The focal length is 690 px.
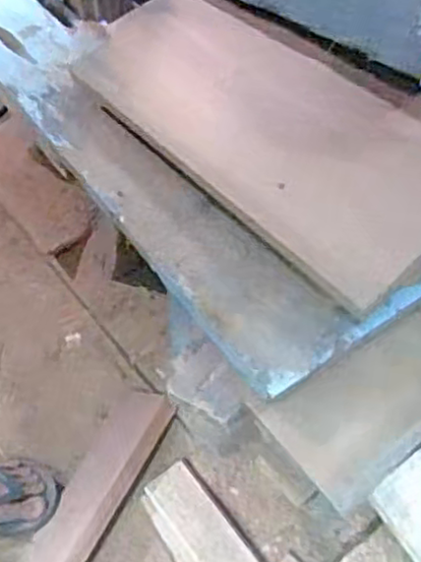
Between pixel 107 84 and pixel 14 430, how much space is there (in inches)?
26.17

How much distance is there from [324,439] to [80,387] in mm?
648

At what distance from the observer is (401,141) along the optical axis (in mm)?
664

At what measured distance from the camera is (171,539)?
1.057 metres

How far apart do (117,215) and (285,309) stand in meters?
0.206

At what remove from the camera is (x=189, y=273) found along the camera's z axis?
70.0 centimetres

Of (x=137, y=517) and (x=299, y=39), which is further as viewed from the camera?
(x=137, y=517)

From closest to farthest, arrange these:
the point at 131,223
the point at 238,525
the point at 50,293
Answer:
the point at 131,223 < the point at 238,525 < the point at 50,293

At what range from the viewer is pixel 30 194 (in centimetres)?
129.0

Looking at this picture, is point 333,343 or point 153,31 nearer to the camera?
point 333,343

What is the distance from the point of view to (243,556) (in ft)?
3.416

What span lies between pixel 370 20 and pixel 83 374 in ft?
2.619

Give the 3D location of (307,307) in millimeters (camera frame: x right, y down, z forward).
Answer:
(92, 26, 670)

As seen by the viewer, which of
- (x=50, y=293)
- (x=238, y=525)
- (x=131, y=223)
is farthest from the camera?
(x=50, y=293)

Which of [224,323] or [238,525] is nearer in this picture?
[224,323]

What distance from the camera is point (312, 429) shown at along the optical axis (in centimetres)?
65.1

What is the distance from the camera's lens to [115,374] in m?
1.204

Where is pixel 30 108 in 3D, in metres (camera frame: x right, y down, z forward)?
(-0.222, -0.211, 0.834)

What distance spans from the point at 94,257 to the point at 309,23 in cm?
66.3

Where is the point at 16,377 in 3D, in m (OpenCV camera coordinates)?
(-0.346, 0.172, 1.207)

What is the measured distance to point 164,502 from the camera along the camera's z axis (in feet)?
3.546

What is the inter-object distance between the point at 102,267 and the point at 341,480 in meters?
0.698

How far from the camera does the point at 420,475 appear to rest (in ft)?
2.163
